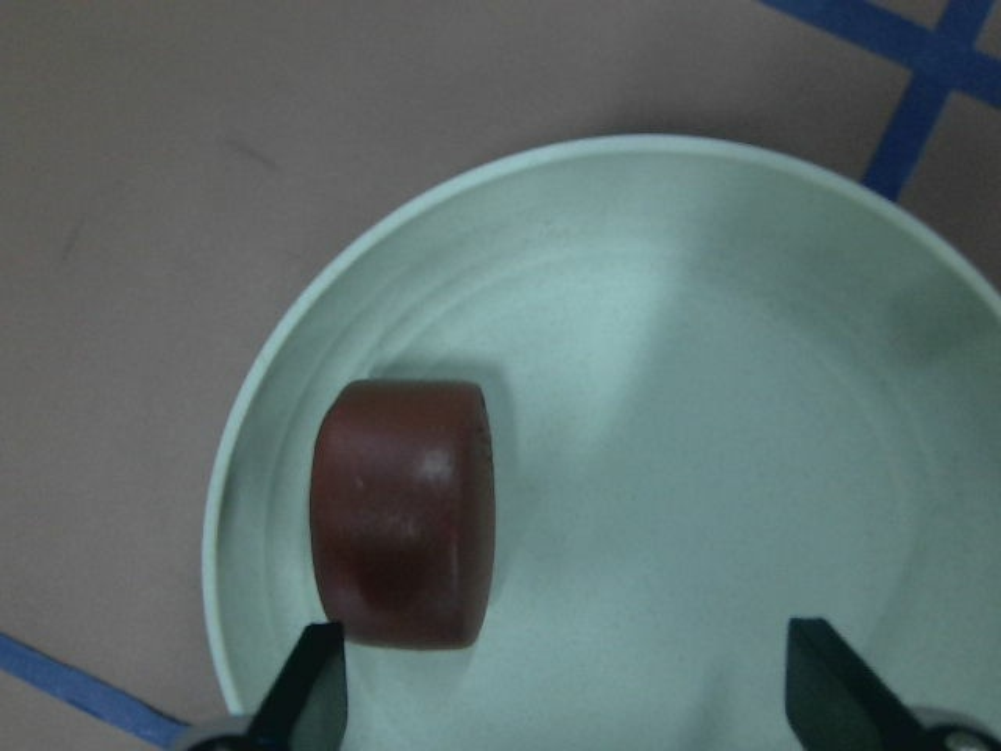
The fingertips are 2.9 centimeters off the table.
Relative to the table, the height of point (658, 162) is 2.4 centimeters.
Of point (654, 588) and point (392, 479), point (392, 479) is higher.
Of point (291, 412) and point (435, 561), point (435, 561) is higher.
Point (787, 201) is 2.1 centimeters above the table.
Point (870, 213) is 2.5 centimeters above the table.
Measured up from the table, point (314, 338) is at 2.1 centimeters.
